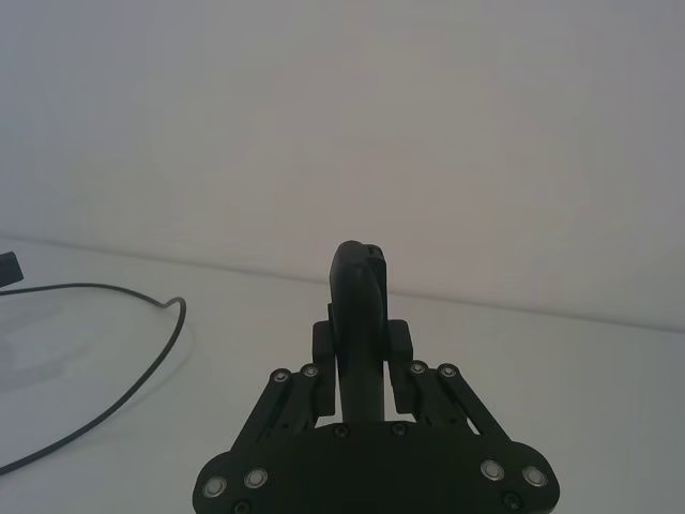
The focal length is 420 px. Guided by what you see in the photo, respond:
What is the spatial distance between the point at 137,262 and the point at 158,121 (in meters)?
0.204

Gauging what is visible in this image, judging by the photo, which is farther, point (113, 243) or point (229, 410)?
point (113, 243)

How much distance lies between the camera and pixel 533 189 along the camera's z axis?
1.389ft

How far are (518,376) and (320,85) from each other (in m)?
0.344

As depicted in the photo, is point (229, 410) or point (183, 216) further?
point (183, 216)

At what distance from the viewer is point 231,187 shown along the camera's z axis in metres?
0.530

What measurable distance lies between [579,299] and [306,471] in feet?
1.469

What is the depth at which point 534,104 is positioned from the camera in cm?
39.0

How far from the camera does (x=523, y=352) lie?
396mm

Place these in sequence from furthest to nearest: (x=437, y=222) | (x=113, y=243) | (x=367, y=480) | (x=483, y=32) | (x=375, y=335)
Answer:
(x=113, y=243) → (x=437, y=222) → (x=483, y=32) → (x=375, y=335) → (x=367, y=480)

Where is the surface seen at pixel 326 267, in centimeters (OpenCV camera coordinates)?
(-2.3, 1.3, 54.1)

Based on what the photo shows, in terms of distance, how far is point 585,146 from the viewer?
0.392m

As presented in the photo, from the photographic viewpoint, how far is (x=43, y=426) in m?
0.316

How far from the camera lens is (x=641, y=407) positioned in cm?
33.0

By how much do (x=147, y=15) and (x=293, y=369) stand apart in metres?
0.417

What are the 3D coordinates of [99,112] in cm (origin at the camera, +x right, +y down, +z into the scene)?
(-31.7, -18.6, 53.7)

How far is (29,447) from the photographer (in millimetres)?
300

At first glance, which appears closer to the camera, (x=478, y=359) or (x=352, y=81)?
(x=478, y=359)

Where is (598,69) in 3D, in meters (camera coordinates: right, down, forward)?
(0.222, -0.164, 0.363)

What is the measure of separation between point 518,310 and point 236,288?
0.336 metres

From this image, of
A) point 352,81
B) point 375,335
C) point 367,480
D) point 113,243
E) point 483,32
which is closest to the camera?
point 367,480

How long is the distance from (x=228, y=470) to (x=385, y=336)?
2.99 inches

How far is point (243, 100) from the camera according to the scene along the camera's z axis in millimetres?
473
